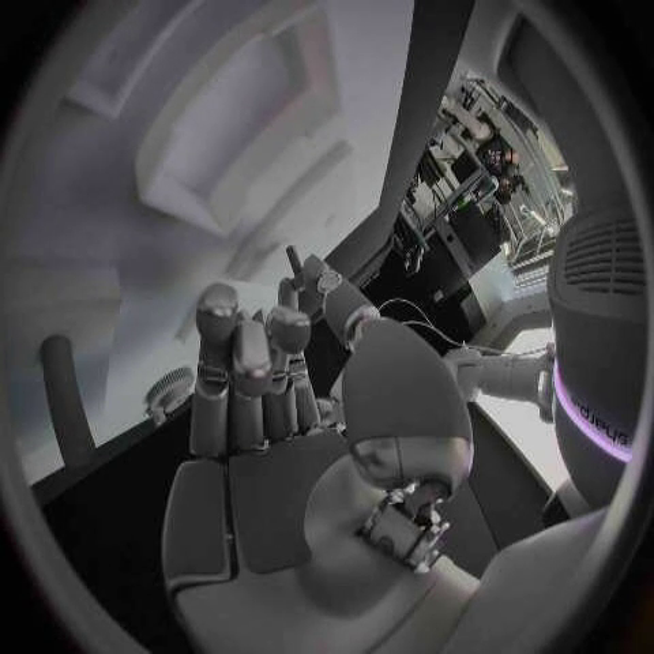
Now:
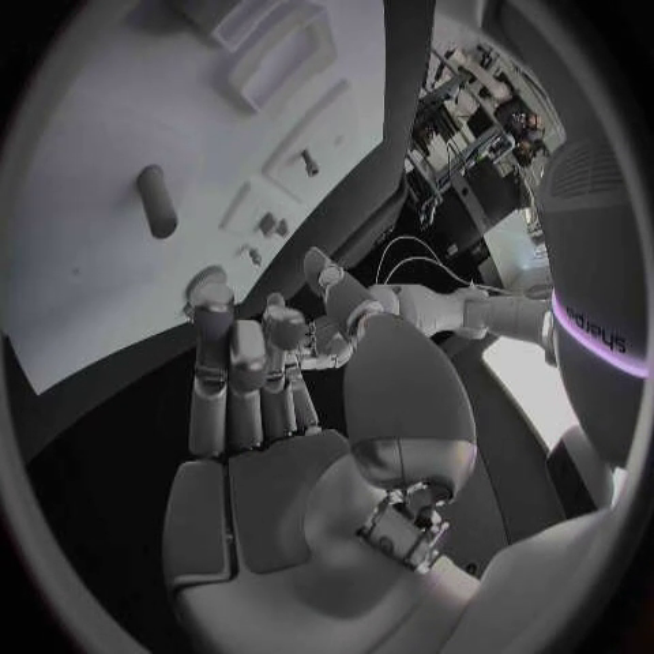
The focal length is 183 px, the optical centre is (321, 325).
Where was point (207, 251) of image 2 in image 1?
[168, 360]
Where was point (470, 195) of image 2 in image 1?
[456, 241]
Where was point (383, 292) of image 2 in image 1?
hidden
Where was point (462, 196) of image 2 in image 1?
[447, 242]
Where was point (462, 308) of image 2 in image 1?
[455, 371]
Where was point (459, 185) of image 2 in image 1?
[444, 232]
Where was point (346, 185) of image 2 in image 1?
[335, 256]
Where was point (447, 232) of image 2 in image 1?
[433, 277]
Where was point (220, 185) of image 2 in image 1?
[168, 304]
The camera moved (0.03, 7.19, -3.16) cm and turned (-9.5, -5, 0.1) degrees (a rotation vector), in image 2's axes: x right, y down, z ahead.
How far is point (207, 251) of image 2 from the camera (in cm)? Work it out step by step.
In image 1: (168, 360)
Lens distortion: too large to triangulate
Depth ≈ 18.2 cm
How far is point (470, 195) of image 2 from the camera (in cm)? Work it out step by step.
In image 1: (456, 241)
Lens distortion: too large to triangulate
Depth ≈ 75.6 cm
